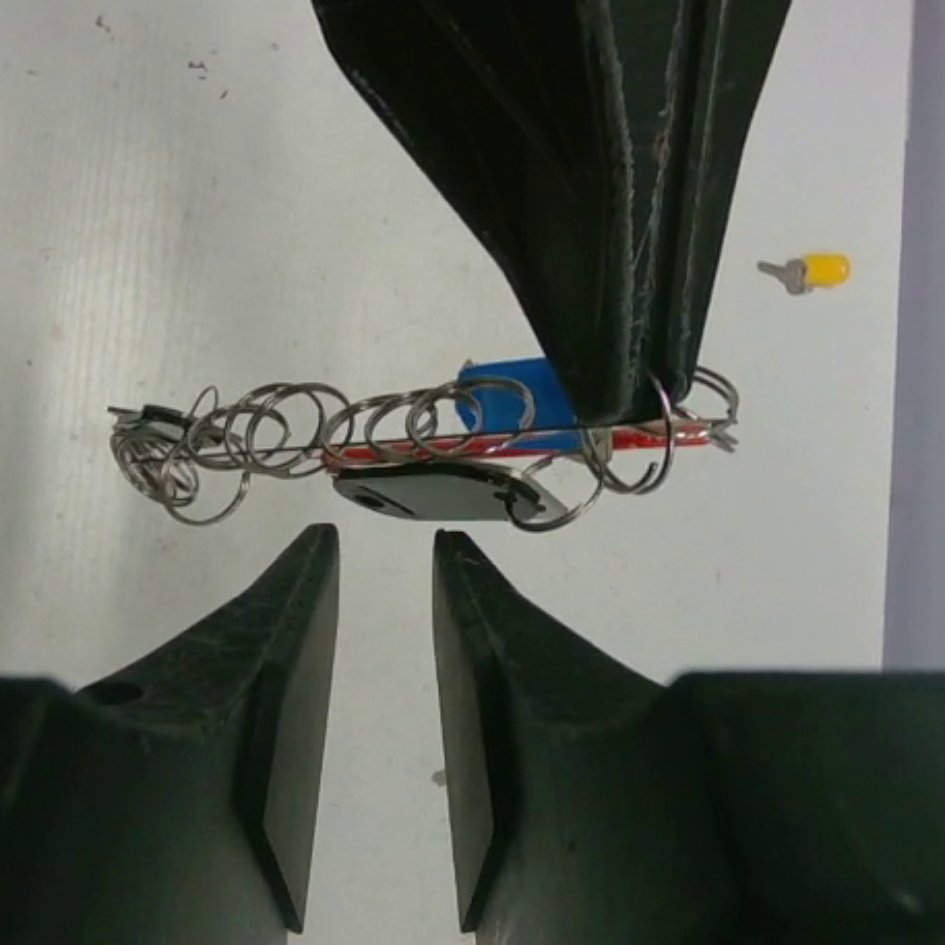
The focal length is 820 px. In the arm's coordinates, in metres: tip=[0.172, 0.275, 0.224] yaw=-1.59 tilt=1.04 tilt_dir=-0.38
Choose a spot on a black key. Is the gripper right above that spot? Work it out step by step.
Black key: pixel (427, 497)
Going straight down, the gripper lands at: (114, 524)
Offset right in the picture ≈ 0.007 m
Offset up in the picture ≈ 0.010 m
Picture right, in the arm's axes = (cos(yaw), sin(yaw)) = (cos(-1.59), sin(-1.59)) = (-0.019, -1.000)
Picture up, in the arm's axes = (-sin(yaw), cos(yaw)) = (1.000, -0.019)
Move = offset right * picture right + offset up * picture up = 0.007 * (-0.019, -1.000) + 0.010 * (1.000, -0.019) = (0.010, -0.007) m
New position = tip + move = (0.172, 0.275) + (0.010, -0.007) = (0.182, 0.268) m
Distance to move = sqrt(0.010^2 + (-0.007)^2) = 0.012 m
Lined up (within 0.02 m)? 0.012 < 0.02, so yes
